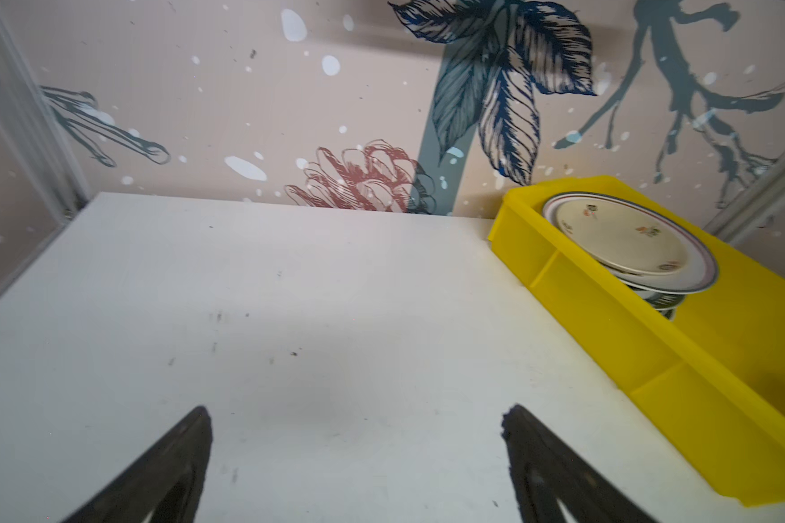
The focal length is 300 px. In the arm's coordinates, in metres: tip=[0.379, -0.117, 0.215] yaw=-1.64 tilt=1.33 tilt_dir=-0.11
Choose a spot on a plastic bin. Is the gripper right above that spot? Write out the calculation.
Plastic bin: pixel (699, 369)
Where the gripper would land: below the picture
Gap right in the picture ≈ 0.328 m
Gap up in the picture ≈ 0.095 m
Picture right, in the arm's axes = (cos(yaw), sin(yaw)) = (cos(-1.64), sin(-1.64)) = (-0.069, -0.998)
Picture up, in the arm's axes = (-sin(yaw), cos(yaw)) = (0.998, -0.069)
Move = gap right × picture right + gap up × picture up = 0.328 × (-0.069, -0.998) + 0.095 × (0.998, -0.069) = (0.072, -0.334) m
New position = tip + move = (0.379, -0.117) + (0.072, -0.334) = (0.451, -0.451) m
Length of the move = √(0.072² + (-0.334)²) = 0.342 m
Lined up (within 0.02 m)? 0.342 ≥ 0.02, so no
